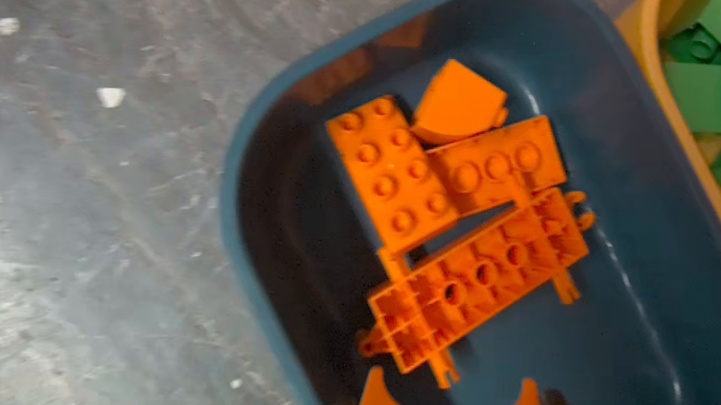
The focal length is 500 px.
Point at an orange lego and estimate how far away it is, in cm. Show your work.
Pixel: (462, 106)
Endpoints: (440, 144), (482, 77)
Span in pixels = sqrt((482 - 440)^2 + (144 - 77)^2) = 79 px
Real span: about 3.2 cm
Distance = focal length * real span / span in pixels = 500 * 3.2 / 79 = 20.3 cm
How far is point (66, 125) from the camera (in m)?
0.210
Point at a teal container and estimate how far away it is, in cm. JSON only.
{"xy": [666, 362], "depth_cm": 25.1}
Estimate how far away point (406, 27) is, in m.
0.186
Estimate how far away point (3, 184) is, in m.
0.202
